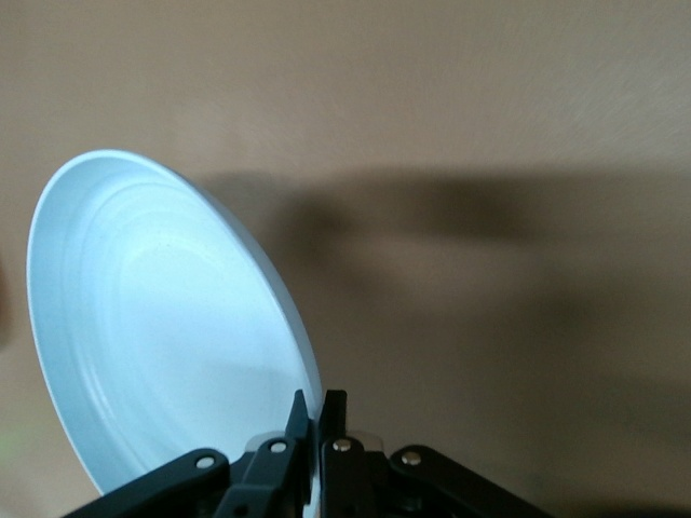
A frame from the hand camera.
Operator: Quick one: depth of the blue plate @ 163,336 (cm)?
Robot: 22 centimetres, roughly.
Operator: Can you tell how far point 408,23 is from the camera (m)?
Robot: Point 408,23 sits about 0.19 metres away.
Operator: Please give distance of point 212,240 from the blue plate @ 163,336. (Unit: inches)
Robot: I'd say 3 inches.
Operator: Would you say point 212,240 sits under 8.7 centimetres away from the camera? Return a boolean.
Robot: False
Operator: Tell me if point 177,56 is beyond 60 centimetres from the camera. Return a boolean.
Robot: False
